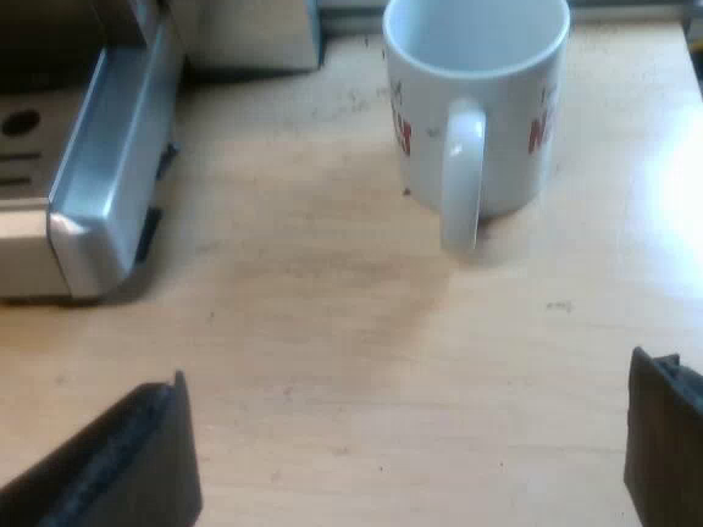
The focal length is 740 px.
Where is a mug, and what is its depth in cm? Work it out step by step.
Pixel: (476, 33)
Opposite edges: (392, 108), (555, 108)
Apparent size = 555 - 392 = 163 px
Physical size ≈ 7.4 cm
Distance = focal length * physical size / apparent size = 740 * 7.4 / 163 = 33.6 cm
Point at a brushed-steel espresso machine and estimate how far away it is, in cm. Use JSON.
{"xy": [99, 38], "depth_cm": 38.9}
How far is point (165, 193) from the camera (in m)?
0.400
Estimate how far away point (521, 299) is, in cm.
34.3
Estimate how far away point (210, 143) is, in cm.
42.0
